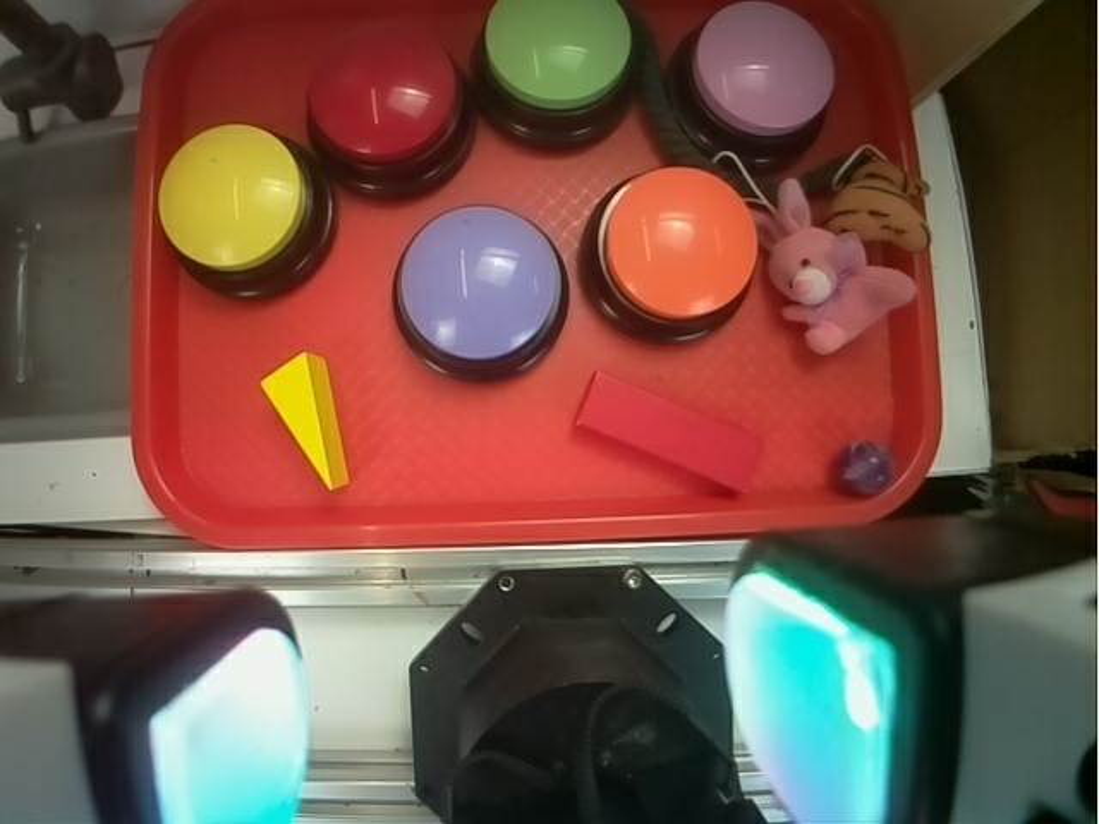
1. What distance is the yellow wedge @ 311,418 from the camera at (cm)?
That's 25 cm.
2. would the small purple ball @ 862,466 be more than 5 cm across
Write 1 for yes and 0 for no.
0
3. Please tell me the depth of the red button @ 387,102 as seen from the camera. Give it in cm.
Close to 25 cm.
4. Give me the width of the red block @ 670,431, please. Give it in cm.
Around 3 cm, I'd say.
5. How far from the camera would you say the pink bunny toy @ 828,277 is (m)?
0.25 m or so.
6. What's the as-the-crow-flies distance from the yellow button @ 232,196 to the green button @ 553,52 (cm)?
About 16 cm.
